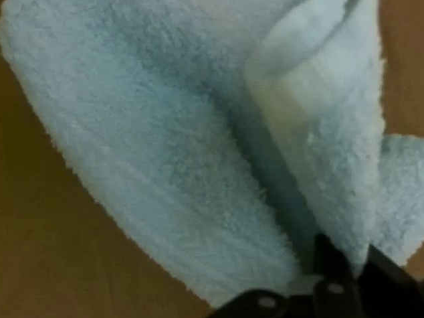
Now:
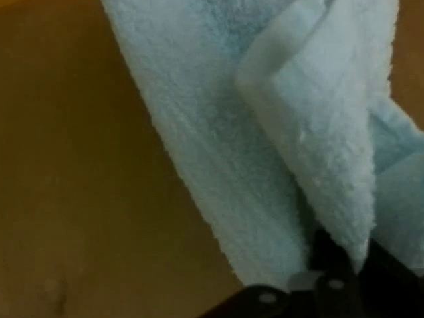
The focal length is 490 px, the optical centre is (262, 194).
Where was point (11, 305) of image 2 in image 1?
out of view
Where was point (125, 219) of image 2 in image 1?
out of view
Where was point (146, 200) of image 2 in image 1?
[11, 129]
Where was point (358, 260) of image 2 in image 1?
on the gripper
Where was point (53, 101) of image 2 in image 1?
out of view
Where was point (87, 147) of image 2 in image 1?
out of view
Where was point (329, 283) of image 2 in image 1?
on the gripper
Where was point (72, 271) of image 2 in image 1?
out of view
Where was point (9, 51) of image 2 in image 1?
out of view
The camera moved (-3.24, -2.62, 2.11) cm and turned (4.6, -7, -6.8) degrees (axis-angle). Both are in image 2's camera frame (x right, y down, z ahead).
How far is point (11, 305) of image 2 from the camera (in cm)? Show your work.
Same point in image 1: out of view, so can't triangulate
Estimated depth ≈ 23.5 cm
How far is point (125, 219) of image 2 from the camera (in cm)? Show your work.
Same point in image 1: out of view, so can't triangulate
Estimated depth ≈ 22.5 cm
